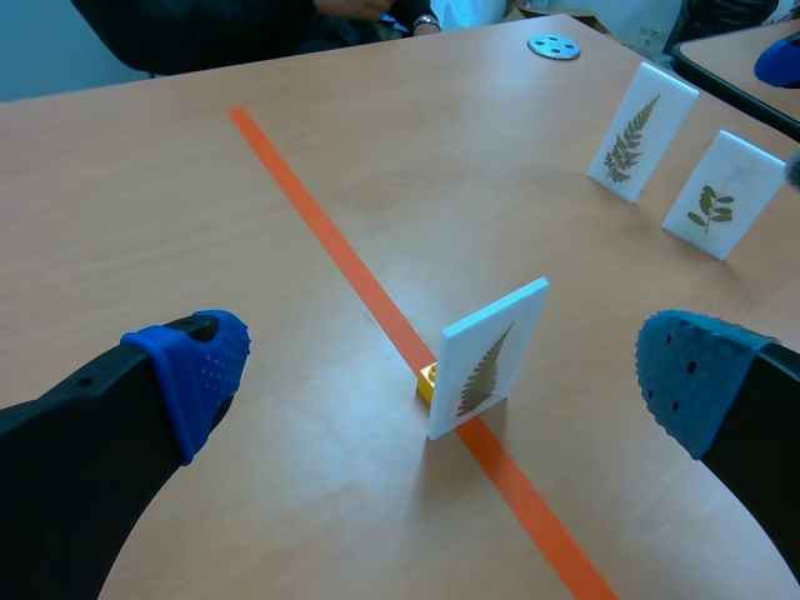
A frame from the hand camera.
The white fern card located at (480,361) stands 10.1 cm high.
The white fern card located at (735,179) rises 8.9 cm from the table.
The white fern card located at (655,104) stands 10.6 cm high.
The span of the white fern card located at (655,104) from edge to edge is 5.5 cm.
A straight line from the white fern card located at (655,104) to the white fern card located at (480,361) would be 31.4 cm long.
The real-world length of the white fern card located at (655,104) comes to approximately 11.0 cm.
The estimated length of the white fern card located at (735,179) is 9.4 cm.
